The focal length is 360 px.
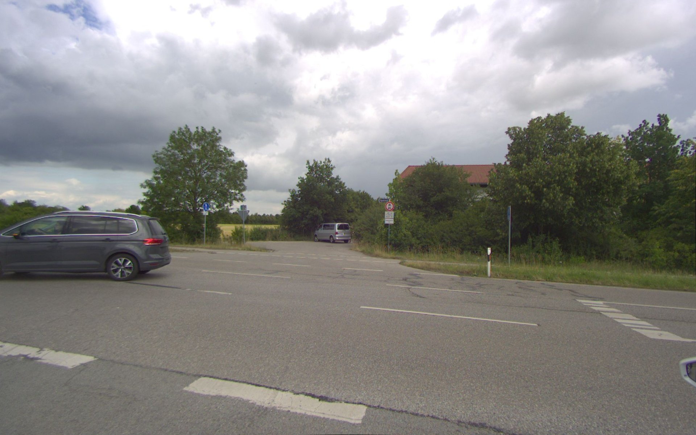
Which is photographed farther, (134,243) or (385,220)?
(385,220)

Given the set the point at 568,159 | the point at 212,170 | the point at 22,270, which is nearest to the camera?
the point at 22,270

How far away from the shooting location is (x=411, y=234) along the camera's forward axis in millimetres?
23768

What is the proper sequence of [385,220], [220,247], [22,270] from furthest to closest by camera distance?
[385,220] > [220,247] > [22,270]

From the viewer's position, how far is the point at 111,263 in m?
8.77

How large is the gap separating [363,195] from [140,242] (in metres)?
57.0

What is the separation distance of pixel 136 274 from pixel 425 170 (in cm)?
2319

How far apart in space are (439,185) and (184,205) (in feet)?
62.7

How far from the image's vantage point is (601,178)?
1863 cm

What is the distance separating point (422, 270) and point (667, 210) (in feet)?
56.1

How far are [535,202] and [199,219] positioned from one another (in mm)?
22851

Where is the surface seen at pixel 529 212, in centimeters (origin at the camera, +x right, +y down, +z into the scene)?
(995, -42, 1988)

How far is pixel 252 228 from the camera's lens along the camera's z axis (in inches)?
1522

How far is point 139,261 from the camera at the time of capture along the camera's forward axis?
29.2ft

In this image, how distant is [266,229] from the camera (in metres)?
39.8

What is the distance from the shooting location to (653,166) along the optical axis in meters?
23.9

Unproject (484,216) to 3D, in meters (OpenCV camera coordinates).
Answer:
(8.19, -0.22, 21.83)

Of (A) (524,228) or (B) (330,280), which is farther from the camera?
(A) (524,228)

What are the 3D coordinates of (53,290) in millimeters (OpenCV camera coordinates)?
(-5806, 1331, 6984)

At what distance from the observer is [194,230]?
87.2 ft

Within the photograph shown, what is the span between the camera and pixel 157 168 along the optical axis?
25.4 metres

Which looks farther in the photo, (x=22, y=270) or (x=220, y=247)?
(x=220, y=247)

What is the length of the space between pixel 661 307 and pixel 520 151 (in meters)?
14.5
